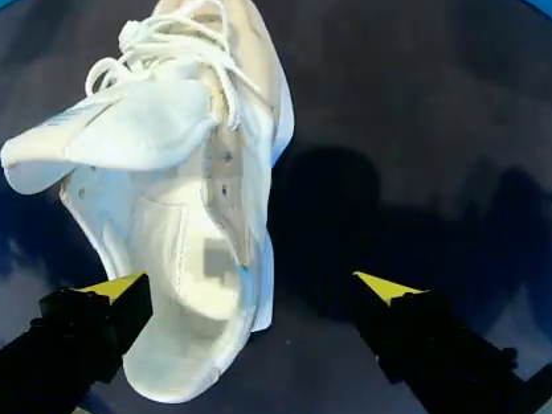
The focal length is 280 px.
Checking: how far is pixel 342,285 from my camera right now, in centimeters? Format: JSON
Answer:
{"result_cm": 21.5}
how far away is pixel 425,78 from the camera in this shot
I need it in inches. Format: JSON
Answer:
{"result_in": 7.7}
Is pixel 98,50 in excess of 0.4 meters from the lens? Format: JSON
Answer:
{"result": false}
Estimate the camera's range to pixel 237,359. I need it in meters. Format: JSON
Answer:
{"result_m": 0.228}
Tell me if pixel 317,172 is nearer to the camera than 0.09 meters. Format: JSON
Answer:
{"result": false}
